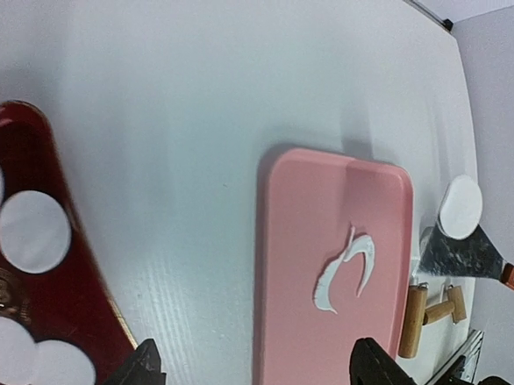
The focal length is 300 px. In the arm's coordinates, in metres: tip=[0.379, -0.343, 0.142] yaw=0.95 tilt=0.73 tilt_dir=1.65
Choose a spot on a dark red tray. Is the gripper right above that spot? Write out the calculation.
Dark red tray: at (84, 298)
Going straight down, the gripper lands at: (158, 276)
Gap right in the image ≈ -0.056 m
Gap up in the image ≈ -0.012 m
Image right, in the arm's axes = (cos(yaw), sin(yaw)) = (cos(0.95), sin(0.95)) = (0.582, 0.813)
Image up, in the arm's axes = (-sin(yaw), cos(yaw)) = (-0.813, 0.582)
Move = gap right × image right + gap up × image up = -0.056 × (0.582, 0.813) + (-0.012) × (-0.813, 0.582) = (-0.023, -0.053) m
Target = tip + move = (0.379, -0.343) + (-0.023, -0.053) = (0.356, -0.396) m
Distance to move = √((-0.023)² + (-0.053)²) = 0.058 m
Lined up (within 0.02 m)? 0.058 ≥ 0.02, so no
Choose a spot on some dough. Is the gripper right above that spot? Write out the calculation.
Dough: at (326, 286)
Going straight down, the gripper lands at: (158, 276)
Gap right in the image ≈ 0.160 m
Gap up in the image ≈ -0.028 m
Image right, in the arm's axes = (cos(yaw), sin(yaw)) = (cos(0.95), sin(0.95)) = (0.582, 0.813)
Image up, in the arm's axes = (-sin(yaw), cos(yaw)) = (-0.813, 0.582)
Move = gap right × image right + gap up × image up = 0.160 × (0.582, 0.813) + (-0.028) × (-0.813, 0.582) = (0.116, 0.114) m
Target = tip + move = (0.379, -0.343) + (0.116, 0.114) = (0.495, -0.229) m
Distance to move = √(0.116² + 0.114²) = 0.163 m
Lined up (within 0.02 m)? 0.163 ≥ 0.02, so no
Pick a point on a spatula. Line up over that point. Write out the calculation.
Spatula: at (457, 254)
Going straight down, the gripper lands at: (158, 276)
Gap right in the image ≈ 0.221 m
Gap up in the image ≈ 0.007 m
Image right, in the arm's axes = (cos(yaw), sin(yaw)) = (cos(0.95), sin(0.95)) = (0.582, 0.813)
Image up, in the arm's axes = (-sin(yaw), cos(yaw)) = (-0.813, 0.582)
Move = gap right × image right + gap up × image up = 0.221 × (0.582, 0.813) + 0.007 × (-0.813, 0.582) = (0.123, 0.184) m
Target = tip + move = (0.379, -0.343) + (0.123, 0.184) = (0.502, -0.159) m
Distance to move = √(0.123² + 0.184²) = 0.221 m
Lined up before moving (within 0.02 m)? 0.221 ≥ 0.02, so no
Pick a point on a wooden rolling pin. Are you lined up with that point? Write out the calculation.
Wooden rolling pin: at (415, 320)
Going straight down, the gripper lands at: (158, 276)
Gap right in the image ≈ 0.319 m
Gap up in the image ≈ -0.106 m
Image right, in the arm's axes = (cos(yaw), sin(yaw)) = (cos(0.95), sin(0.95)) = (0.582, 0.813)
Image up, in the arm's axes = (-sin(yaw), cos(yaw)) = (-0.813, 0.582)
Move = gap right × image right + gap up × image up = 0.319 × (0.582, 0.813) + (-0.106) × (-0.813, 0.582) = (0.272, 0.198) m
Target = tip + move = (0.379, -0.343) + (0.272, 0.198) = (0.651, -0.145) m
Distance to move = √(0.272² + 0.198²) = 0.336 m
Lined up (within 0.02 m)? 0.336 ≥ 0.02, so no
